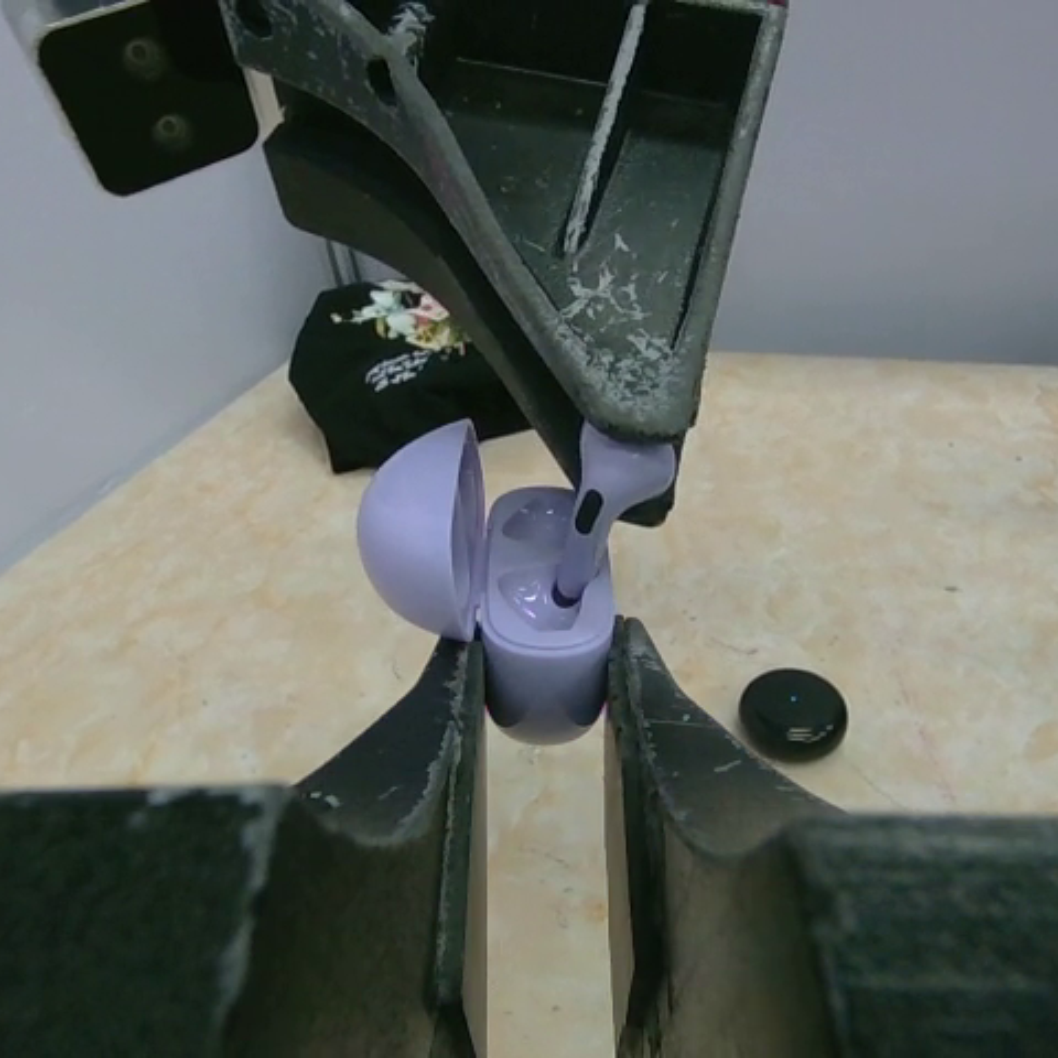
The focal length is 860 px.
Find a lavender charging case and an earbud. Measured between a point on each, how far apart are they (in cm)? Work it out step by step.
Lavender charging case: at (461, 574), depth: about 12.5 cm
Earbud: at (622, 474), depth: about 12.2 cm
Difference in the image plane: about 2.7 cm
Depth difference = 12.5 - 12.2 = 0.3 cm
Total distance = sqrt(difference in the image plane^2 + depth difference^2) = sqrt(2.7^2 + 0.3^2) = 2.7 cm
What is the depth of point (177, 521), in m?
0.64
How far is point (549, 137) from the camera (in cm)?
14.5
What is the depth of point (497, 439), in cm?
66.9
